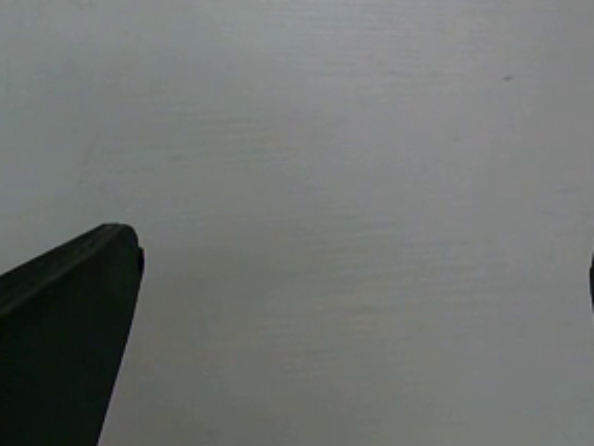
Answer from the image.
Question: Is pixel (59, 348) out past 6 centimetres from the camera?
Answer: Yep.

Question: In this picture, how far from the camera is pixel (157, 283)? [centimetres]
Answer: Estimated at 35 centimetres.

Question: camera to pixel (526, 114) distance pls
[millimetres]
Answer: Maybe 355 millimetres.

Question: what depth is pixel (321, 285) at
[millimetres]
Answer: Roughly 360 millimetres from the viewpoint.

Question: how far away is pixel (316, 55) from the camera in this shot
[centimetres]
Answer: 34 centimetres.

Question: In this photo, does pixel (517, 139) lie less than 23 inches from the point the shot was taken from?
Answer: Yep.

